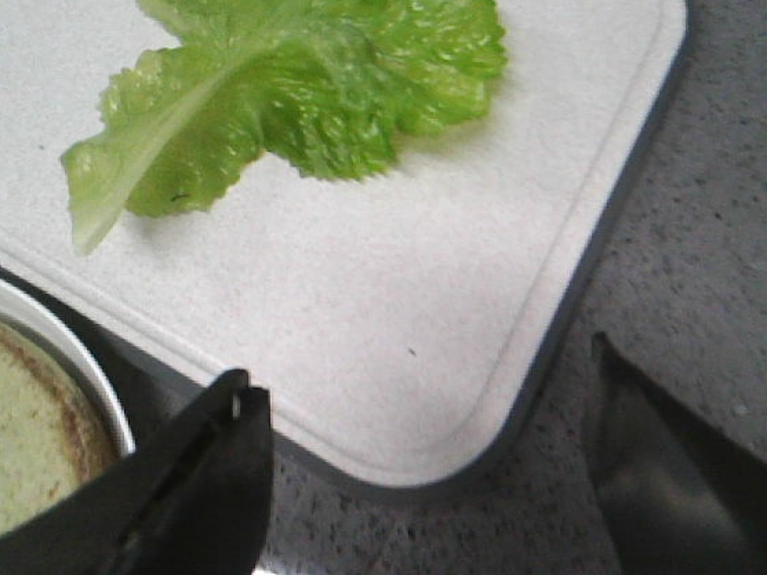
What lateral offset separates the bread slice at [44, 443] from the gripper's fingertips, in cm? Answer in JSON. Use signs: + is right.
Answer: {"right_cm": -10.4}
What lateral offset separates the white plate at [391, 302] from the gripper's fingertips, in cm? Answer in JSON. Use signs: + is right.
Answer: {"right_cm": -1.1}
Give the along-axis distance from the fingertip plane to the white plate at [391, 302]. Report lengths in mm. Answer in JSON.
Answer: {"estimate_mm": 106}
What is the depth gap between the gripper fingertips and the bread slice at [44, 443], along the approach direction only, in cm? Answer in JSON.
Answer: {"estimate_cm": 5.6}
